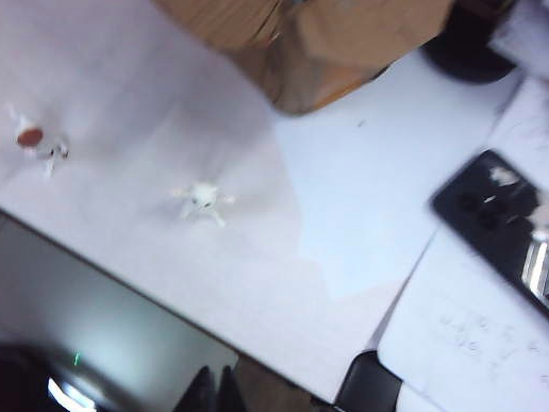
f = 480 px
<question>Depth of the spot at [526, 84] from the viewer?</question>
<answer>Approx. 45.7 centimetres.</answer>
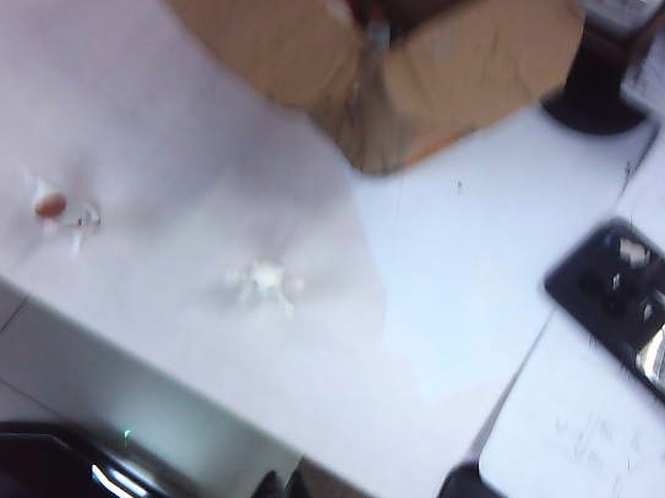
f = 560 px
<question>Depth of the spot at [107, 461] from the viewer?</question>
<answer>Approx. 97.2 centimetres.</answer>
